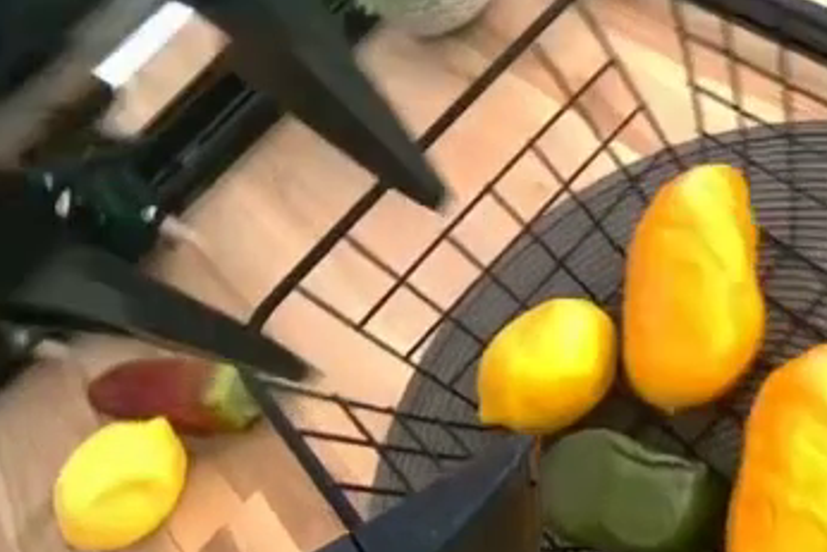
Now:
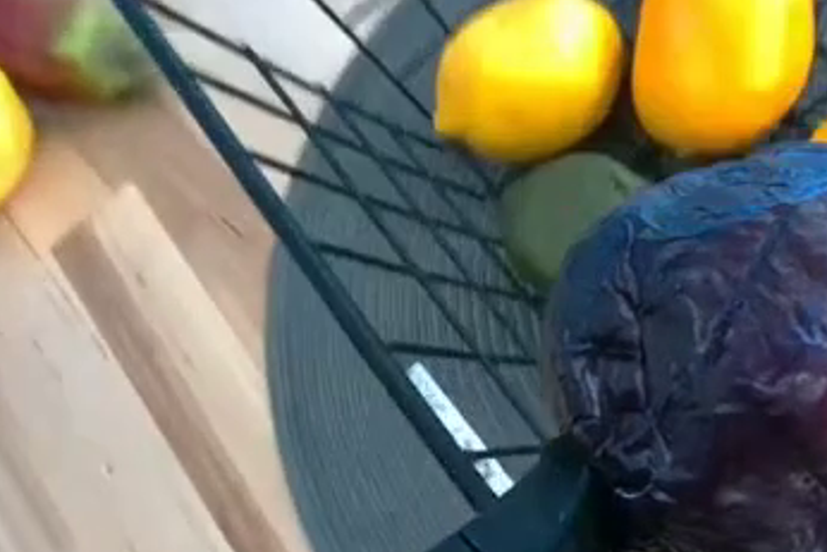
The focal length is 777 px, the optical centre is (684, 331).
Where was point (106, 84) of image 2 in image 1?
[239, 418]
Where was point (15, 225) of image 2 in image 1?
[172, 537]
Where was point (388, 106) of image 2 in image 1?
[442, 407]
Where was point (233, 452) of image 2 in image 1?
out of view
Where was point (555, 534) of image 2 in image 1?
on the gripper
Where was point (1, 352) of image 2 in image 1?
out of view
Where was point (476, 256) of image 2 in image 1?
hidden
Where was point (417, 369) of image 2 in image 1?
out of view
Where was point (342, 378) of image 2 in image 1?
out of view
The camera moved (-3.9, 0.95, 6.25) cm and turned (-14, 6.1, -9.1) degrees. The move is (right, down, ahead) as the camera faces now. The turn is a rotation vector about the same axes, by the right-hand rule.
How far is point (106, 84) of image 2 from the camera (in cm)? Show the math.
Match in image 1: (239, 418)
Lens distortion: too large to triangulate
Depth: about 31.4 cm
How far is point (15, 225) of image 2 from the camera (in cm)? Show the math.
Match in image 1: (172, 537)
Lens distortion: too large to triangulate
Depth: about 32.9 cm
